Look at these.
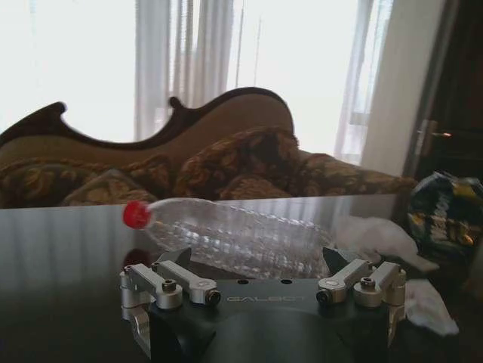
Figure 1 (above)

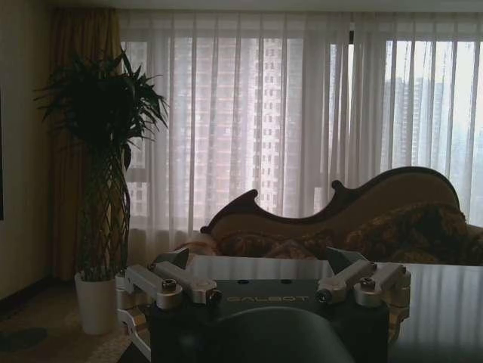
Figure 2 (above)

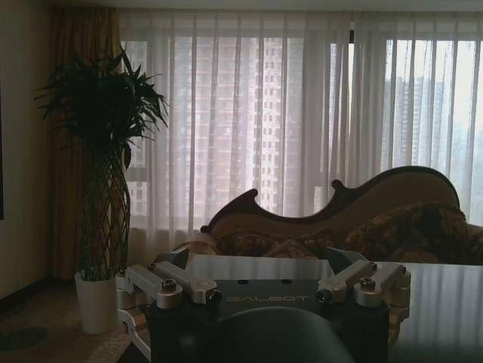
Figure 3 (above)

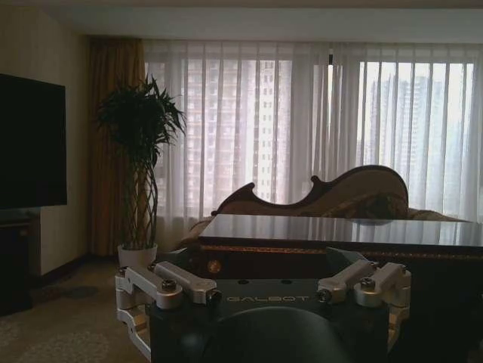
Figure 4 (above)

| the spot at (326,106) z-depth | 3.1 m |
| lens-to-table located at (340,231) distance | 1.1 m |
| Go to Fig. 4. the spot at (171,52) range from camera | 3.1 m |
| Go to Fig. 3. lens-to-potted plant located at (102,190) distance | 1.9 m |
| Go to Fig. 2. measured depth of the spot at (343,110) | 2.5 m |
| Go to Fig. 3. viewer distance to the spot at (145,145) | 2.5 m |
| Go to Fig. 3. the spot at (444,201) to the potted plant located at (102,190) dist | 2.2 m |
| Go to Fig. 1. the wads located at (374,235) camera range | 0.3 m |
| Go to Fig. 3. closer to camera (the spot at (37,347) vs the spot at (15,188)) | the spot at (37,347) |
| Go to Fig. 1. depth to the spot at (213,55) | 2.2 m |
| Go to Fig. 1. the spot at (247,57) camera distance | 2.3 m |
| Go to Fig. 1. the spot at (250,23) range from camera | 2.3 m |
